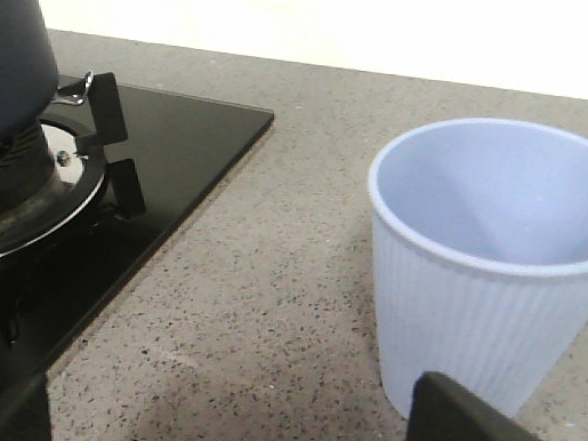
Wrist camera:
(1) side-to-side offset of the light blue ribbed cup near (486,202) from fingertips
[a] right by 4 in [b] left by 4 in
Solution: [a]
(2) How far must the jaws travel forward to reach the level of the light blue ribbed cup near (486,202)?
[a] 4 in [b] 30 in [c] 16 in [d] 8 in
Solution: [a]
